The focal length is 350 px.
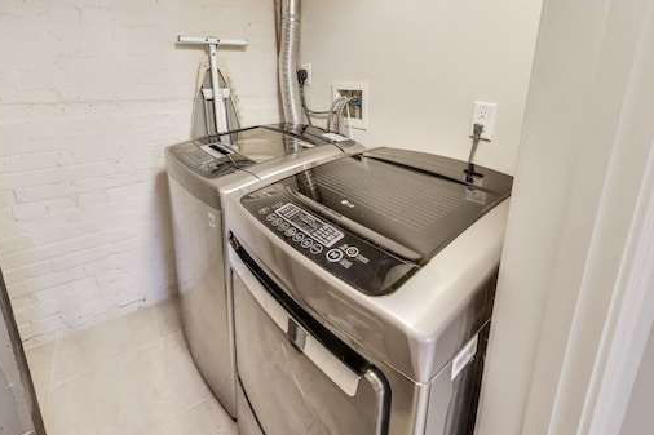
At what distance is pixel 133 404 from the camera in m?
1.41

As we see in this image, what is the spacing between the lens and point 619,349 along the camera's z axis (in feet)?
1.51

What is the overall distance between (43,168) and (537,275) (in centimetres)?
180

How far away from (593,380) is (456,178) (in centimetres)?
68

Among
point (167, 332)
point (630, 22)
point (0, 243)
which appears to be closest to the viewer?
point (630, 22)

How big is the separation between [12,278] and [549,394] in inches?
77.8

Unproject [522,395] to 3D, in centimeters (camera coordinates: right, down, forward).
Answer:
(29, 27, 55)

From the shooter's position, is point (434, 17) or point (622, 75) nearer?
point (622, 75)

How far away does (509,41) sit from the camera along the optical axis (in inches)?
41.1

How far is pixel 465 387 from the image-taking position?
0.67 metres

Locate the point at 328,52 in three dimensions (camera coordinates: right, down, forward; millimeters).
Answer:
(6, -805, 1673)

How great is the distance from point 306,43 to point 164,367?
5.61 feet

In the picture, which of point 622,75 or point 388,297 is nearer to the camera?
point 622,75

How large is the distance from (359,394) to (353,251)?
0.78 feet

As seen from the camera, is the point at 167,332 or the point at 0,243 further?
the point at 167,332

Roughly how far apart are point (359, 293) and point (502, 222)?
0.39 meters

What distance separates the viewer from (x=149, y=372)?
5.11 feet

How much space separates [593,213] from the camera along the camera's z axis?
0.40m

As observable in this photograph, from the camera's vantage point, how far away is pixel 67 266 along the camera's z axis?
163 centimetres

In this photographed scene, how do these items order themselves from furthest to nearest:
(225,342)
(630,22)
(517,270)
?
(225,342) > (517,270) > (630,22)

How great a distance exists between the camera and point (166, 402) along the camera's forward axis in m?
1.43

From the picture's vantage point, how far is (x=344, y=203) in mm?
872

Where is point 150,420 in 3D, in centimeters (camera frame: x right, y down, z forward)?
(-68, 77, 135)
